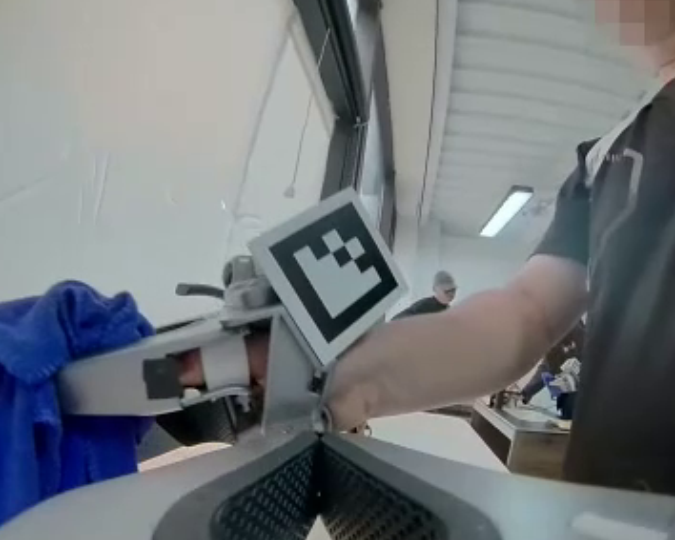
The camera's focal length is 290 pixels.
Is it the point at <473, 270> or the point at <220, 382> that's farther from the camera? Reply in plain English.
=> I think the point at <473, 270>.
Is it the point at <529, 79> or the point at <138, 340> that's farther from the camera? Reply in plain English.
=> I think the point at <529, 79>.
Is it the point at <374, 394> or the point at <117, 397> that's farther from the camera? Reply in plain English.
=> I think the point at <374, 394>.
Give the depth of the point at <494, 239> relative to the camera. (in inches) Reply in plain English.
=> Roughly 152.4 inches.
